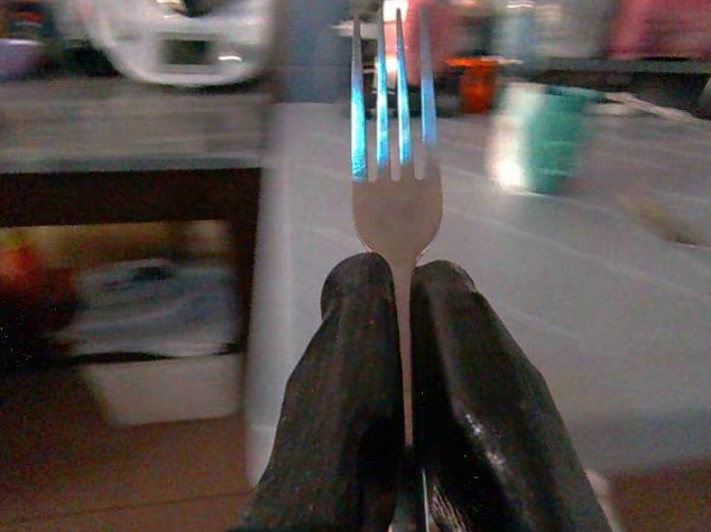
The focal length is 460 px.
Please tell me the depth of the point at 296,342 as seen from the camera. In metres, please.
0.220 m.

What is the true 3D distance from the point at 333,317 to the point at 128,380, in metres?
1.018 m.

The point at 333,317 closer than 0.17 m to the lens?
Yes.

Tell me which of the point at 395,475 and the point at 55,64 is more distant from the lens.
The point at 55,64.

I'd like to know the distance between the point at 104,274 and the point at 55,64. In metres, please.
0.463 m.

Is the point at 97,498 further back in the scene than the point at 104,274?
No.

What's the straight distance from the point at 97,498 over to the point at 296,342, in metres?
0.906 m.

camera to the point at 128,380 distance pls
In metres, please.
0.946 m.

